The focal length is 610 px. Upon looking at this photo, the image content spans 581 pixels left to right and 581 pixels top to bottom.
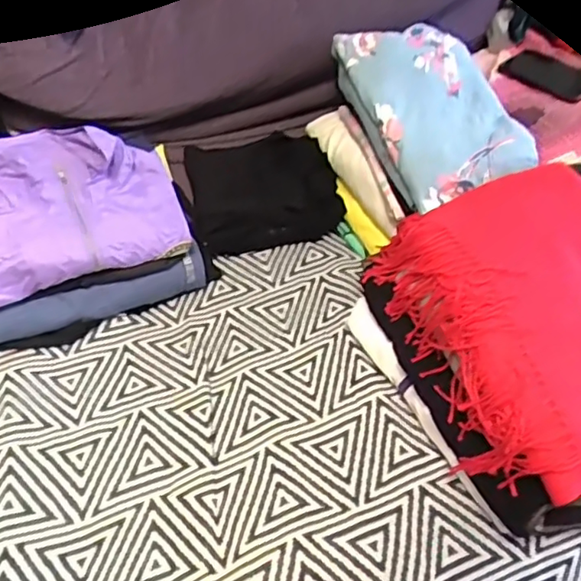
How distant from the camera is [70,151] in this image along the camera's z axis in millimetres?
804

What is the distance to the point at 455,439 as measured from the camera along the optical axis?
61.6 centimetres

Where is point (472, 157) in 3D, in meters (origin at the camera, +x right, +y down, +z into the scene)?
(0.216, -0.158, 0.726)

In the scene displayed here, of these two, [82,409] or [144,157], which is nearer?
[82,409]

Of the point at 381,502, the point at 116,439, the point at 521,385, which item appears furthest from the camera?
the point at 116,439

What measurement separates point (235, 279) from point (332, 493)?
35.9cm

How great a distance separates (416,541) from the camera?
61.1 cm

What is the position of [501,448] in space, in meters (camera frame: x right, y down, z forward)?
(0.190, 0.142, 0.549)

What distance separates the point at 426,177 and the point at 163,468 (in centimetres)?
44.9

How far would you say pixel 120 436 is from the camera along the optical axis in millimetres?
704

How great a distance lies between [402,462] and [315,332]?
0.687 feet

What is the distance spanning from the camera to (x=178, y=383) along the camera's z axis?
2.481 feet

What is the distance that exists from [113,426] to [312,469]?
237 millimetres

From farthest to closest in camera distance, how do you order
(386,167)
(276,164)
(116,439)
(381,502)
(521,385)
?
(276,164)
(386,167)
(116,439)
(381,502)
(521,385)

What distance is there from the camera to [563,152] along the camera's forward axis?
0.870m

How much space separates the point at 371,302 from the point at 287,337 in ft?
0.441

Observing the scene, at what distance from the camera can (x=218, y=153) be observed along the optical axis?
3.140ft

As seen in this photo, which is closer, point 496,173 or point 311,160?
point 496,173

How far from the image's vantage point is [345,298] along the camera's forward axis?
2.765ft

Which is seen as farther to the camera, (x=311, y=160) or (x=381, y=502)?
(x=311, y=160)

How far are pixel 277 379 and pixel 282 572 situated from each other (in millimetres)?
236

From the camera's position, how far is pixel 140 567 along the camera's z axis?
0.606m

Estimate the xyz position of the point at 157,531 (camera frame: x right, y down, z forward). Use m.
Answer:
(-0.138, 0.249, 0.630)
